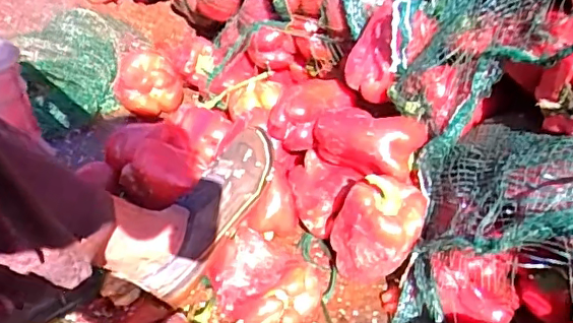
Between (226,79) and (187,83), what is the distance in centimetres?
12.9

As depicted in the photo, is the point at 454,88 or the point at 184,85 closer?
the point at 454,88

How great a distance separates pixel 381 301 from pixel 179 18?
3.096 ft

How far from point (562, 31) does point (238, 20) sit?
0.555 metres

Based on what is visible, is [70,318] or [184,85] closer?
[70,318]

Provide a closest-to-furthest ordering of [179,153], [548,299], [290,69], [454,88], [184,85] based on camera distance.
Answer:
[548,299], [454,88], [179,153], [290,69], [184,85]

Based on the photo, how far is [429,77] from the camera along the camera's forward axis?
651 millimetres

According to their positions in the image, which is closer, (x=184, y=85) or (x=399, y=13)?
(x=399, y=13)

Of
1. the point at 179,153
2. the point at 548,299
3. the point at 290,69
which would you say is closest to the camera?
the point at 548,299

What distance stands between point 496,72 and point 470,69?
3.9 centimetres

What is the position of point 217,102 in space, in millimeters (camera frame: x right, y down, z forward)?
(-114, -99, 950)

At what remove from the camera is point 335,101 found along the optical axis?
76.7cm

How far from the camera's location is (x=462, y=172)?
0.582m

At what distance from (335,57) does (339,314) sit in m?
0.403

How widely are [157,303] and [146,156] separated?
183 millimetres

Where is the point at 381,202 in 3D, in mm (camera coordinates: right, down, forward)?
(101, 44, 609)

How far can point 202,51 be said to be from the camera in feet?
3.310

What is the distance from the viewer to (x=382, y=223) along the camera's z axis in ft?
1.932

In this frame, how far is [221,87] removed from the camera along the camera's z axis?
930 mm

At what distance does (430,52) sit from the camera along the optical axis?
65.2cm

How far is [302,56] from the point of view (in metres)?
0.900

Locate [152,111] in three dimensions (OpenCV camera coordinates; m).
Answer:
(-0.228, -0.086, 0.977)

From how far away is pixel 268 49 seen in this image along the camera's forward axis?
0.905 m
